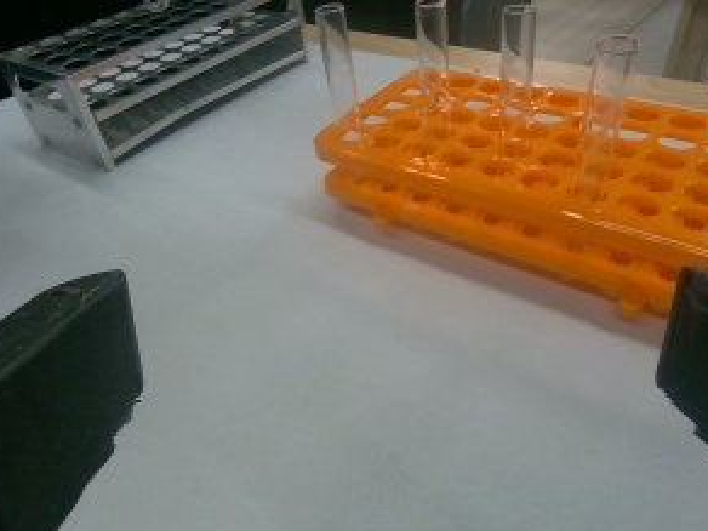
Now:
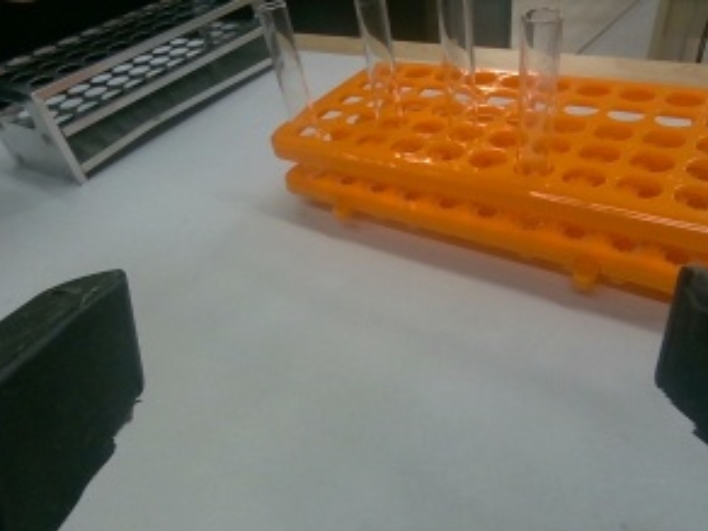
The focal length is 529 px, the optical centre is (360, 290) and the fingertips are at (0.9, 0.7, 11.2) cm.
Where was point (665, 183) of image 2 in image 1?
out of view
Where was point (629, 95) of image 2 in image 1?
[678, 122]
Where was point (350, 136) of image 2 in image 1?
[395, 144]
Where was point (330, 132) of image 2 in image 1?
[375, 138]
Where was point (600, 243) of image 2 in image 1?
[647, 271]
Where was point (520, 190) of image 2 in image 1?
[571, 213]
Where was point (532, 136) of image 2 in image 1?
[585, 159]
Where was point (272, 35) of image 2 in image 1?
[326, 36]
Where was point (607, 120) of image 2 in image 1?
[658, 146]
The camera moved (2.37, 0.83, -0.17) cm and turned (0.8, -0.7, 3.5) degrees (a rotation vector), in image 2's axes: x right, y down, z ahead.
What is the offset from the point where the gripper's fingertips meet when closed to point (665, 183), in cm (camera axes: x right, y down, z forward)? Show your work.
In image 1: out of view, so can't triangulate
Estimated depth: about 21.8 cm
Right of the camera: about 12.7 cm
Down from the camera: about -4.5 cm
From the fingertips = (right, down, depth) - fingertips = (12.7, -4.5, 21.8) - (0.9, 0.7, 11.2) = (11.8, -5.2, 10.6) cm
Is that point where the fingertips would close? no
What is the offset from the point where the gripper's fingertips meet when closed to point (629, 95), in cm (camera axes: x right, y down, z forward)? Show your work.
In image 1: (678, 122)
Lens distortion: small
Without the rotation = (678, 122) rotated by (-0.8, 0.7, -3.5) degrees = (675, 110)
Parallax in x = 675 - 629 = 46 px
Pixels from centre = 675 - 360 = 315 px
Depth = (focal length * move right - pixels from centre * move ahead) / parallax = (529 * 2.37 - 315 * (-0.17)) / 46 = (1253.73 - (-53.55)) / 46 = 1307.28 / 46 = 28.4 cm
Right of the camera = (x - centre x) * depth / focal length = (629 - 360) * 28.4 / 529 = 14.4 cm
Down from the camera = (y - centre y) * depth / focal length = (95 - 290) * 28.4 / 529 = -10.5 cm
From the fingertips = (right, down, depth) - fingertips = (14.4, -10.5, 28.4) - (0.9, 0.7, 11.2) = (13.5, -11.2, 17.2) cm
Is that point where the fingertips would close? no
